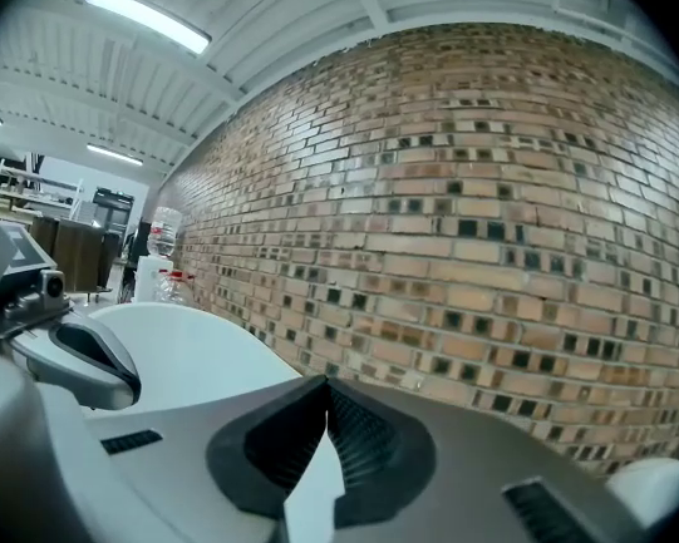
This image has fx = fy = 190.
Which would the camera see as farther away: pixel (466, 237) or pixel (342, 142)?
pixel (342, 142)
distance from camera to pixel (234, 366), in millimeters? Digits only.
640
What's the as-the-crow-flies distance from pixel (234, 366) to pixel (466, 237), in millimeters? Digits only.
905
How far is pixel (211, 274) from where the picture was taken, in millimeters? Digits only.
1029
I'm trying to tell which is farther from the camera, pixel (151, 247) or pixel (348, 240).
pixel (151, 247)
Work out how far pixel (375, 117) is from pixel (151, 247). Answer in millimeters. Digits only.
1874
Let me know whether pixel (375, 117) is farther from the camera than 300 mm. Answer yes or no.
yes
